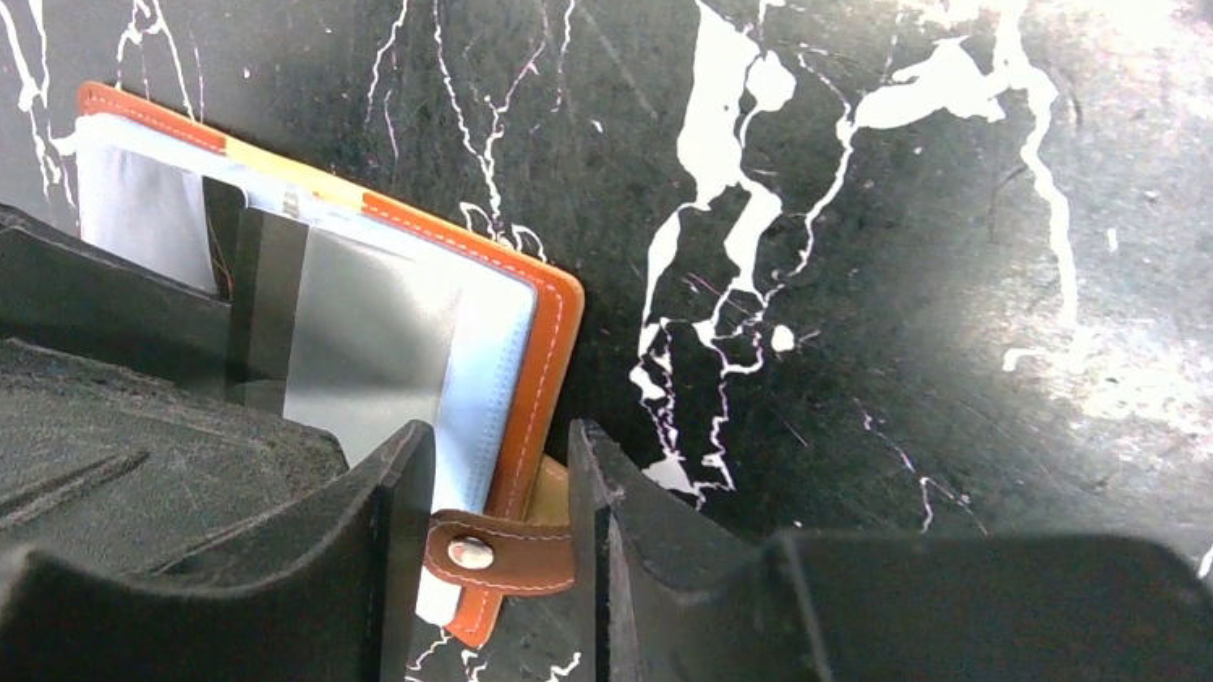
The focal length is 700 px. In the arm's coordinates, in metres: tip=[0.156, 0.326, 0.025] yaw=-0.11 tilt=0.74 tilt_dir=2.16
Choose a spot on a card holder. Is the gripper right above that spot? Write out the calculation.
Card holder: pixel (520, 477)
Spot straight below the gripper: (509, 428)
Offset right in the image ≈ 0.003 m
Offset up in the image ≈ -0.012 m
Image right, in the arm's axes = (cos(yaw), sin(yaw)) = (cos(-0.11), sin(-0.11)) = (0.994, -0.110)
Image up, in the arm's axes = (-sin(yaw), cos(yaw)) = (0.110, 0.994)
Move = offset right · image right + offset up · image up = 0.003 · (0.994, -0.110) + (-0.012) · (0.110, 0.994) = (0.002, -0.012) m
New position = tip + move = (0.156, 0.326) + (0.002, -0.012) = (0.158, 0.314) m
Distance to move = √(0.002² + (-0.012)²) = 0.012 m
Lined up (within 0.02 m)? 0.012 < 0.02, so yes
